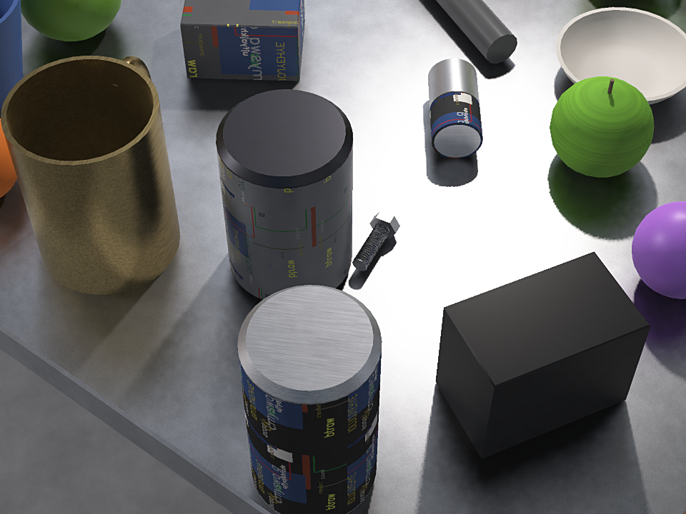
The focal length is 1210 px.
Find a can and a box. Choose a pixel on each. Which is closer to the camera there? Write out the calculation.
Can: at (311, 399), depth ≈ 53.3 cm
Box: at (243, 38), depth ≈ 80.7 cm
Compare the depths: 53.3 < 80.7
Closer to the camera: can
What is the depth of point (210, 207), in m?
0.76
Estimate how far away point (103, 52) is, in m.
0.85
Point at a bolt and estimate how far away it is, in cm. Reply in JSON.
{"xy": [375, 239], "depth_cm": 73.1}
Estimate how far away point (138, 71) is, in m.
0.68
